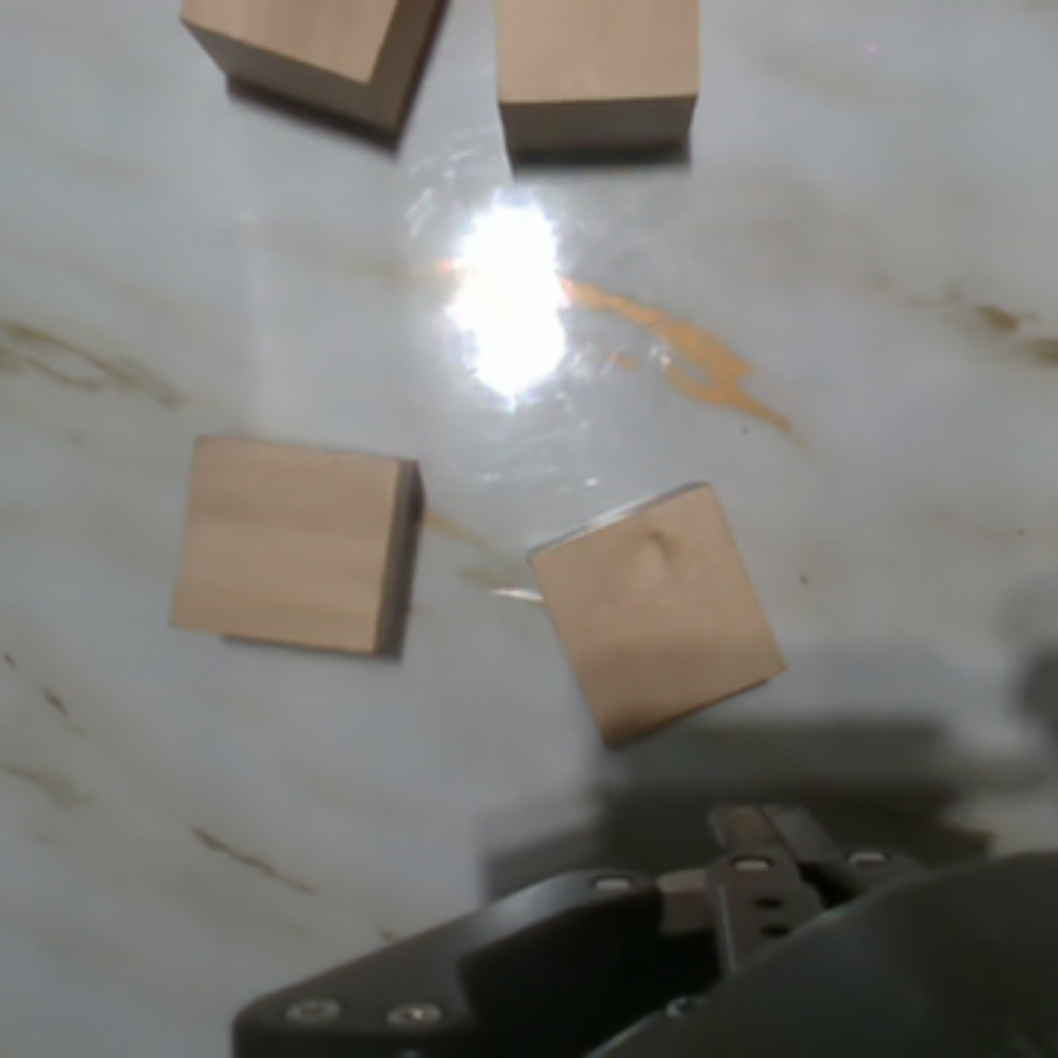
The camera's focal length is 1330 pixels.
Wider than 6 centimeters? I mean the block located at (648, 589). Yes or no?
No

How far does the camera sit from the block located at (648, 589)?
322 millimeters

